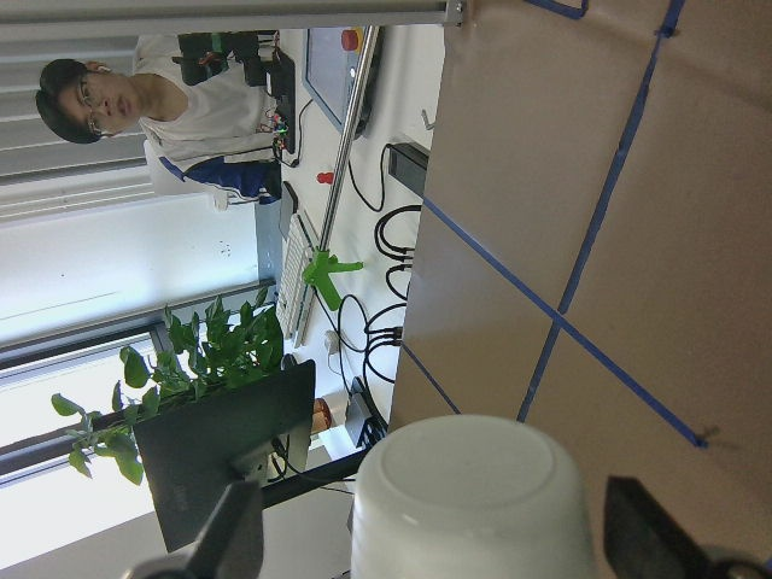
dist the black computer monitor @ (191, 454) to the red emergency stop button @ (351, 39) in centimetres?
73.2 cm
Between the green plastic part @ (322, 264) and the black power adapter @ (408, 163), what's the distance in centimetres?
29.9 cm
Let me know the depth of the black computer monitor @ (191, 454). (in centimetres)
98.4 cm
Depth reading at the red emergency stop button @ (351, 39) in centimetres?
78.9 cm
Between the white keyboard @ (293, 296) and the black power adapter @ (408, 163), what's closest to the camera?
the black power adapter
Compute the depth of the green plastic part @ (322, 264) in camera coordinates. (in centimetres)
100.6 cm
